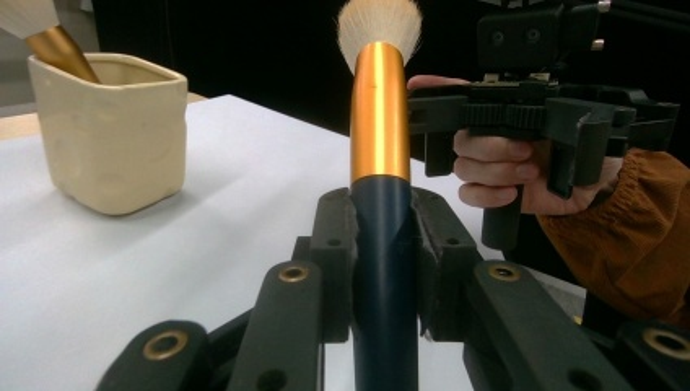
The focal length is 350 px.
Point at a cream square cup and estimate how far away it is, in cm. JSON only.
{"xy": [113, 126], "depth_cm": 24.5}
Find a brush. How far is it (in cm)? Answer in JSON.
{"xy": [30, 20], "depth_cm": 22.5}
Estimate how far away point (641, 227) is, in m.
0.261
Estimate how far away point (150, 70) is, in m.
0.301
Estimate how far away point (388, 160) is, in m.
0.088
